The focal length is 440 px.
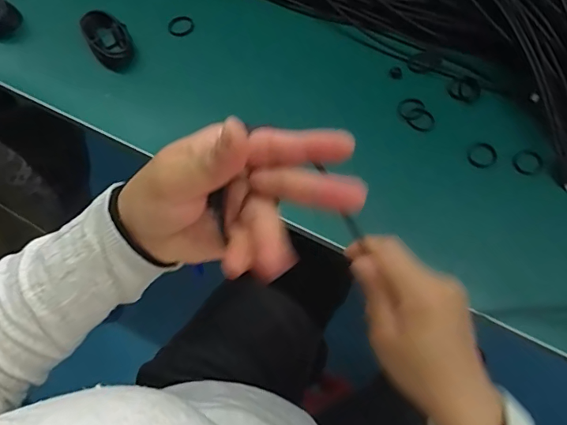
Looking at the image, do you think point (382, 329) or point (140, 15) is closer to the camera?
point (382, 329)

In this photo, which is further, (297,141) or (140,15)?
(140,15)

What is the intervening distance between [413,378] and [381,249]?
0.085 metres

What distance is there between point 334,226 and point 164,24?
11.78 inches

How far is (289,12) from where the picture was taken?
0.500 metres

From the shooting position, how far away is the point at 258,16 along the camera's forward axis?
493 mm

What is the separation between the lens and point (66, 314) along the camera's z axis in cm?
29.7

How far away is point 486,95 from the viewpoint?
0.453 meters

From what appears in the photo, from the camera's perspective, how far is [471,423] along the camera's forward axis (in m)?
0.266

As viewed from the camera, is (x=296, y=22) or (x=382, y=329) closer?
(x=382, y=329)

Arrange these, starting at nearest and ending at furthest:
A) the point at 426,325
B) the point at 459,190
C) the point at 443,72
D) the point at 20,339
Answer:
1. the point at 426,325
2. the point at 20,339
3. the point at 459,190
4. the point at 443,72

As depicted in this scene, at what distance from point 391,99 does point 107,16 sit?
323 millimetres

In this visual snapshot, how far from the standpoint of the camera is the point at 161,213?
0.789ft

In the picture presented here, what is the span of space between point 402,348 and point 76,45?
0.466 meters

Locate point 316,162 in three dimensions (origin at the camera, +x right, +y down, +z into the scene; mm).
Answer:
(17, -27, 236)

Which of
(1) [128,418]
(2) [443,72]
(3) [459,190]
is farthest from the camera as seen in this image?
(2) [443,72]

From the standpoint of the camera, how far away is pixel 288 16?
496 mm

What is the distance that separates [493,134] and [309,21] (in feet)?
0.760

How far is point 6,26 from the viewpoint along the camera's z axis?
50.4 centimetres

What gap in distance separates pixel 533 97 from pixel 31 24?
21.82 inches

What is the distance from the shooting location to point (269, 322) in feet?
1.641

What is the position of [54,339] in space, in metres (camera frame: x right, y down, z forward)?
(-0.159, 0.088, 0.308)

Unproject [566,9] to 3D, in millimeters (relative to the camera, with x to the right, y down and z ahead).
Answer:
(252, -180, 394)
